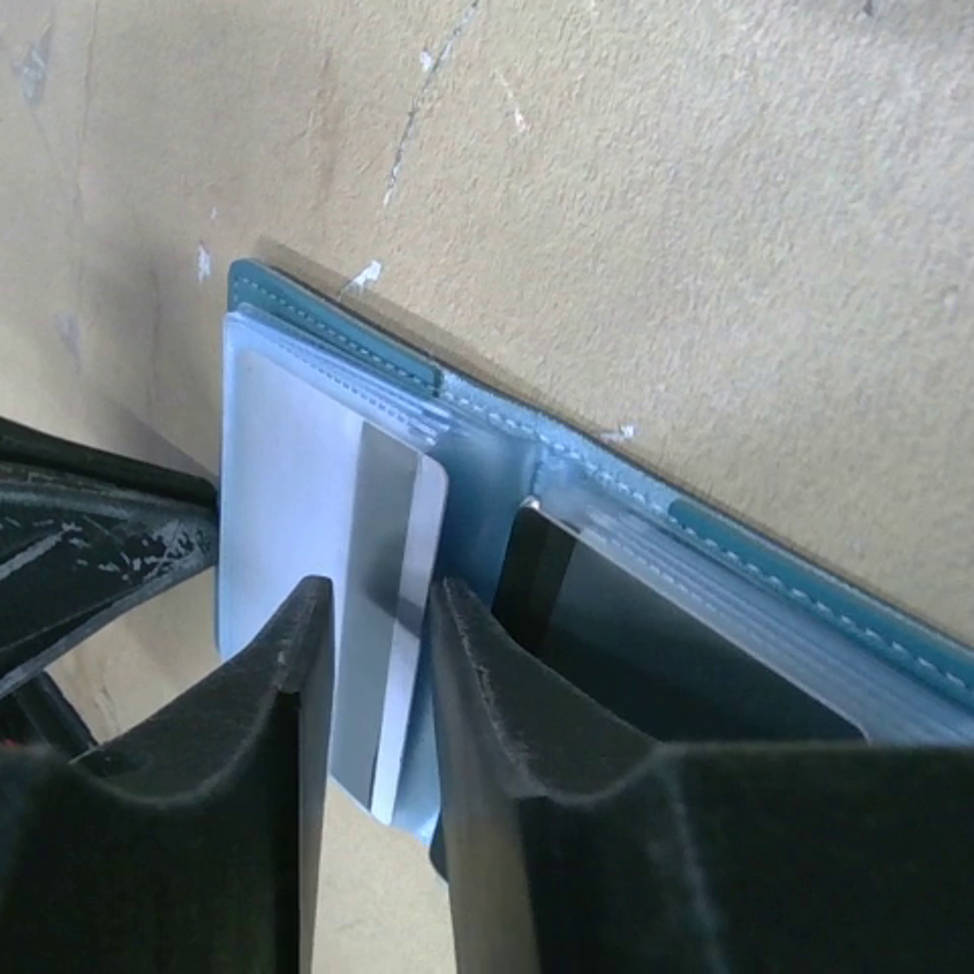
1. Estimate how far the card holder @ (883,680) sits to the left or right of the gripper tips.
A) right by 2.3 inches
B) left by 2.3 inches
A
